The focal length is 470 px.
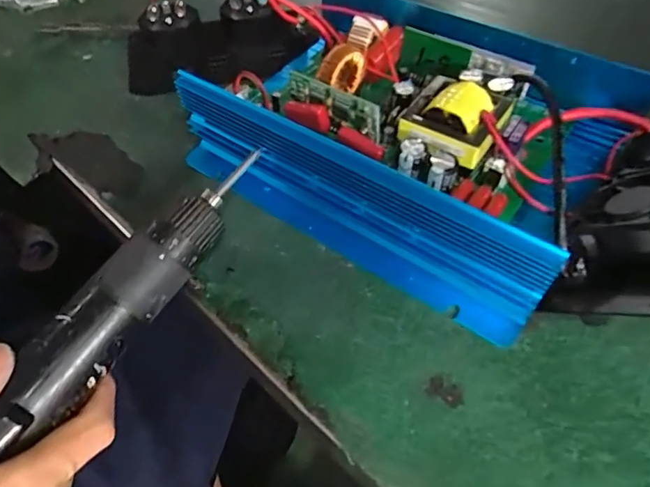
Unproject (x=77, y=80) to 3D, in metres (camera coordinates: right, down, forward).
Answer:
(-0.190, -0.125, 0.357)

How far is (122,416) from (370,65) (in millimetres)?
328

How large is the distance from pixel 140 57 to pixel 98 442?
0.873ft

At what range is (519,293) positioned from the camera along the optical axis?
204 mm

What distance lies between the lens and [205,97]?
25.4cm

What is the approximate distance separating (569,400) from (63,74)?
39.6 cm

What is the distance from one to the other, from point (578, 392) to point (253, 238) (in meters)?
0.169

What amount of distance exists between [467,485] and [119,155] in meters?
0.269

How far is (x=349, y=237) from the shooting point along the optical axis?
0.842 ft

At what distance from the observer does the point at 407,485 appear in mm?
185

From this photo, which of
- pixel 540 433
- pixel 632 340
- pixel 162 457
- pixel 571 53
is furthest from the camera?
pixel 162 457

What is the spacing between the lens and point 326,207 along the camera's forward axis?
0.258 meters

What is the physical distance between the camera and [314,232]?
25.9cm

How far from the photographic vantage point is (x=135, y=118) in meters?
0.322

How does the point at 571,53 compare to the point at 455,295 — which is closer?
the point at 455,295

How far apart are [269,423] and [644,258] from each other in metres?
0.684

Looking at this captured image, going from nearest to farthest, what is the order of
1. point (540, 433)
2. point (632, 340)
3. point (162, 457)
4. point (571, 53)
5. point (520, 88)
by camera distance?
1. point (540, 433)
2. point (632, 340)
3. point (571, 53)
4. point (520, 88)
5. point (162, 457)

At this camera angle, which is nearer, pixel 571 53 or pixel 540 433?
pixel 540 433

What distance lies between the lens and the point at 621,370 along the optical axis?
0.207 meters

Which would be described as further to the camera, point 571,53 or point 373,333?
point 571,53

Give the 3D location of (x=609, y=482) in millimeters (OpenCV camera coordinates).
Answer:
(107, 90, 182)

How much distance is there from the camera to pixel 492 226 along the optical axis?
0.620 ft

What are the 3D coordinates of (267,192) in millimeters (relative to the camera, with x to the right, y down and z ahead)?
(-34, -30, 279)
